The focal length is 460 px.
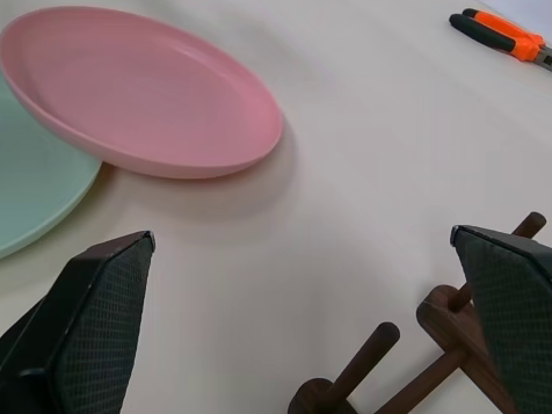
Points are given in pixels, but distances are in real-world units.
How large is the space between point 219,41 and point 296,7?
125 mm

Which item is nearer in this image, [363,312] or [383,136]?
[363,312]

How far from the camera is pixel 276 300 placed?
254 mm

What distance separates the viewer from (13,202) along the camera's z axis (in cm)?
24.8

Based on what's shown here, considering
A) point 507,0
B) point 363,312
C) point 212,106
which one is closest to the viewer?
point 363,312

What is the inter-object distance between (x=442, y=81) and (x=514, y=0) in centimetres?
23.4

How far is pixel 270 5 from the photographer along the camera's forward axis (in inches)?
19.12

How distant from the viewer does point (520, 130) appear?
43.3cm

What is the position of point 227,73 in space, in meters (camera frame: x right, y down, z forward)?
(-0.039, -0.107, 0.369)

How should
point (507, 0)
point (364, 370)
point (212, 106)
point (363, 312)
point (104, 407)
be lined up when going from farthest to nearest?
point (507, 0)
point (212, 106)
point (363, 312)
point (364, 370)
point (104, 407)

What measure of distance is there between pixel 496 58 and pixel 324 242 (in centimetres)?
37.3

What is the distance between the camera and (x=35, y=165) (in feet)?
0.88

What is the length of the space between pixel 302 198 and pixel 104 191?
126 millimetres

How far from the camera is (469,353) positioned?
0.811ft

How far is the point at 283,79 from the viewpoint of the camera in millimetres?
399

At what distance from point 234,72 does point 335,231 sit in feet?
0.52

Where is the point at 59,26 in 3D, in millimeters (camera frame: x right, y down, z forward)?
(-155, -130, 322)

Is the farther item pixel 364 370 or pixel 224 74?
pixel 224 74

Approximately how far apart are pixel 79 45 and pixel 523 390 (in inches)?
13.69

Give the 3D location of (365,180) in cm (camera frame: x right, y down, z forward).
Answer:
(6.5, -1.9, 33.7)

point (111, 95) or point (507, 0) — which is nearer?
point (111, 95)

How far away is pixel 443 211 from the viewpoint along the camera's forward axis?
1.092 feet

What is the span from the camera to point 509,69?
1.682 feet
